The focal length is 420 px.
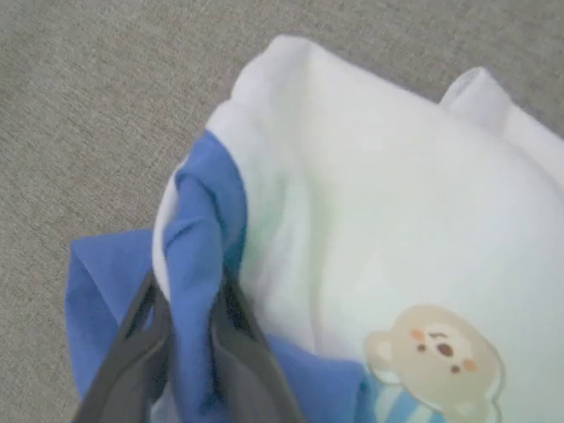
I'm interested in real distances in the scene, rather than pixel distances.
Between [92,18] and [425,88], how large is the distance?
0.130m

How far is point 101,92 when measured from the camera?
0.511ft

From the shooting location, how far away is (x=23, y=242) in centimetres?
14.6

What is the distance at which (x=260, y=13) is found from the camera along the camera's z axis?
6.08 inches

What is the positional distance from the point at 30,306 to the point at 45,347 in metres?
0.017

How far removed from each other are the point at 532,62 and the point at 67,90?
0.164 metres

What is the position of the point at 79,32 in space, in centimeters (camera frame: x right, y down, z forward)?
(-8.3, -7.5, 16.1)

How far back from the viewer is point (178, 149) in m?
0.148

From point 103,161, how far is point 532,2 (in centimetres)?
15.6

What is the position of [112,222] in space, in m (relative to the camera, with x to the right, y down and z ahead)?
(-0.062, 0.004, 0.144)

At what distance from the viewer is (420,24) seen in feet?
0.499

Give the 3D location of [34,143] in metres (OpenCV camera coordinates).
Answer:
(-0.100, -0.028, 0.154)

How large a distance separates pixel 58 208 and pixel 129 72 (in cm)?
6.0

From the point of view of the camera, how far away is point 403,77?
0.148m

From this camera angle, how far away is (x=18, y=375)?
0.448 ft

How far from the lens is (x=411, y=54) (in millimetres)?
150

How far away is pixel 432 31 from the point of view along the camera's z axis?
15.2cm

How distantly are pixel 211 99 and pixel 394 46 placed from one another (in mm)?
63
